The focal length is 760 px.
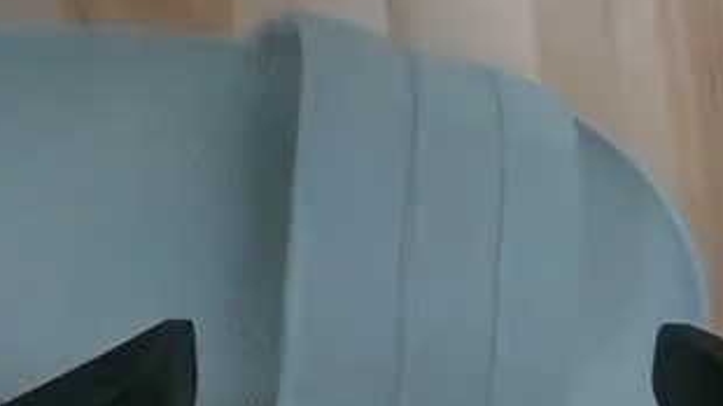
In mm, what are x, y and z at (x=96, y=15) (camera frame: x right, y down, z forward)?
(-69, -49, 199)

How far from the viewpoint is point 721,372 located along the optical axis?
8.9cm

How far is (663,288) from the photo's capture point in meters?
0.208

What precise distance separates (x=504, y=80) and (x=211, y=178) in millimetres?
74

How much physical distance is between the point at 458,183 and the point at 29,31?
10.9 cm

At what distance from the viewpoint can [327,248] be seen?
14.9 cm

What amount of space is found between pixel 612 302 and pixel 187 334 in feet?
0.425

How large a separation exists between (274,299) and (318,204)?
1.50 inches

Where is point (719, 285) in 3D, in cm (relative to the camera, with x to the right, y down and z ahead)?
(11.6, 2.7, 24.4)

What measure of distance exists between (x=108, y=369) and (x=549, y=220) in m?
0.117

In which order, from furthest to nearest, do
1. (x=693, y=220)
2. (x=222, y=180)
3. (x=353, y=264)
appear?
1. (x=693, y=220)
2. (x=222, y=180)
3. (x=353, y=264)

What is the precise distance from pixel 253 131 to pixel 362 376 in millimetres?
66

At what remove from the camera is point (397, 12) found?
0.221 meters

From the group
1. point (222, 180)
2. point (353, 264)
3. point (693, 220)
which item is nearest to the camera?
point (353, 264)

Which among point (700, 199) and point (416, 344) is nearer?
point (416, 344)

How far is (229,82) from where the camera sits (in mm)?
184

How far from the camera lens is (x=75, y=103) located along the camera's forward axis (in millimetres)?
180

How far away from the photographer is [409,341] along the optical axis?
15.5cm

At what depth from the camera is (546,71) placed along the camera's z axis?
0.767 feet

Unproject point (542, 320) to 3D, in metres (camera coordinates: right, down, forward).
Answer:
(0.042, 0.027, 0.173)

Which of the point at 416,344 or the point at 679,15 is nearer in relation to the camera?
the point at 416,344

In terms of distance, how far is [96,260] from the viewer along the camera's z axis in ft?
0.573
